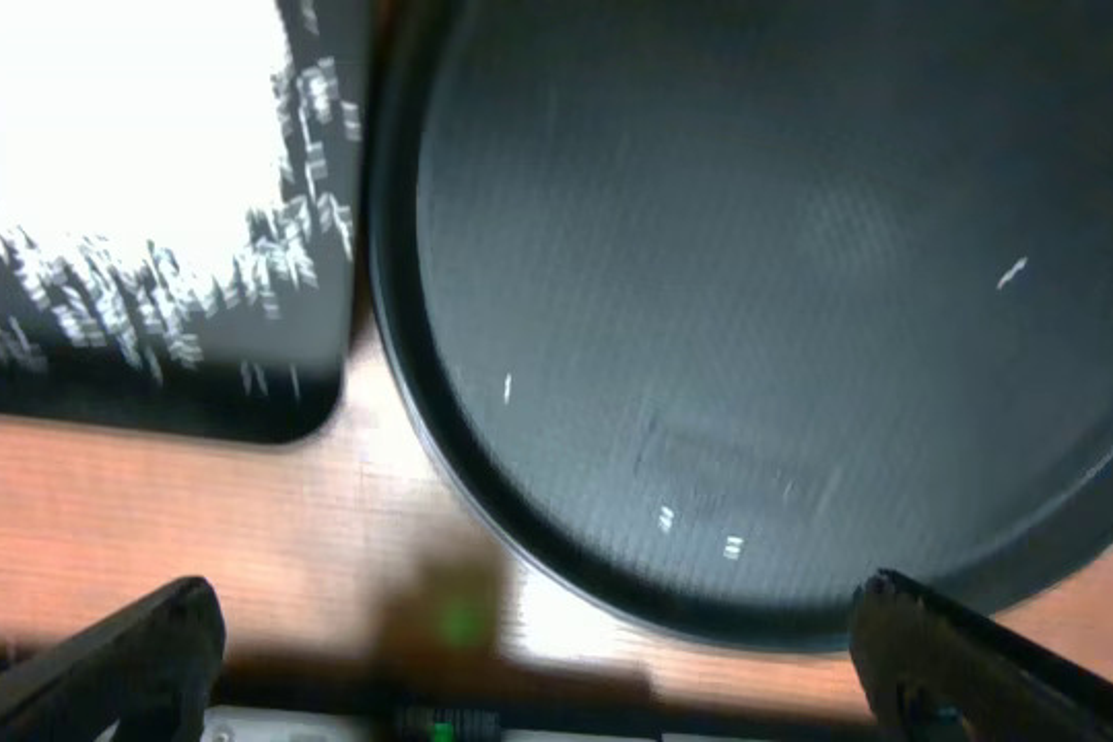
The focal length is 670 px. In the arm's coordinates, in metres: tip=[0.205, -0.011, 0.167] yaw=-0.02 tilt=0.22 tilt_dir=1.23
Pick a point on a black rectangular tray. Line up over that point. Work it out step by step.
Black rectangular tray: at (186, 402)
Going straight down, the gripper lands at: (506, 346)
Offset right in the image ≈ -0.125 m
Offset up in the image ≈ -0.022 m
Image right, in the arm's axes = (cos(yaw), sin(yaw)) = (cos(-0.02), sin(-0.02)) = (1.000, -0.020)
Image up, in the arm's axes = (-sin(yaw), cos(yaw)) = (0.020, 1.000)
Move = offset right * image right + offset up * image up = -0.125 * (1.000, -0.020) + (-0.022) * (0.020, 1.000) = (-0.125, -0.019) m
Target = tip + move = (0.205, -0.011) + (-0.125, -0.019) = (0.080, -0.030) m
Length of the move = sqrt((-0.125)^2 + (-0.019)^2) = 0.126 m
Lined up before moving (within 0.02 m)? 0.126 >= 0.02, so no
